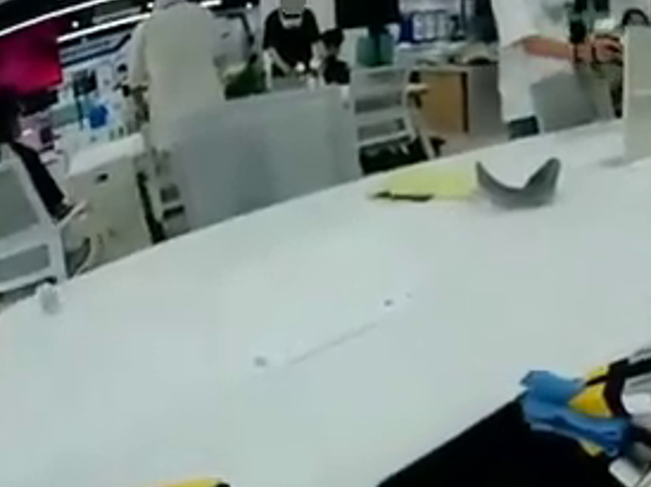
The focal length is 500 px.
depth to the surface at <459, 79> = 443.2cm.
depth to the surface at <96, 176> = 250.2cm.
depth to the surface at <519, 41> = 157.5cm.
